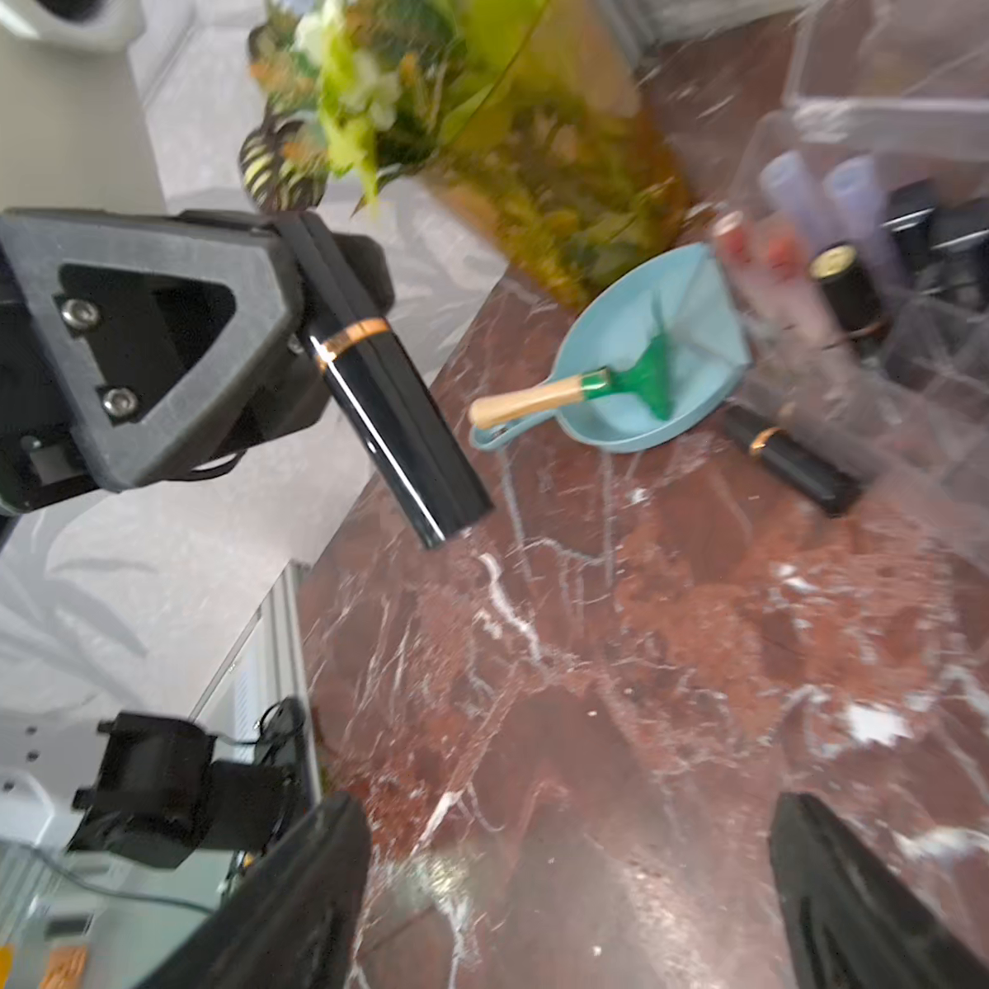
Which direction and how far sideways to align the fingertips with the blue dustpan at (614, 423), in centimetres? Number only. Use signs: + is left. -3.1
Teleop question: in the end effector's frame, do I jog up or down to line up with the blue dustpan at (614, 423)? down
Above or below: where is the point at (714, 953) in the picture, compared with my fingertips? below
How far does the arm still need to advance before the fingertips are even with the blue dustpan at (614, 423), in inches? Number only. 12.1
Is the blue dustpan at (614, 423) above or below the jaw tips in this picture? above
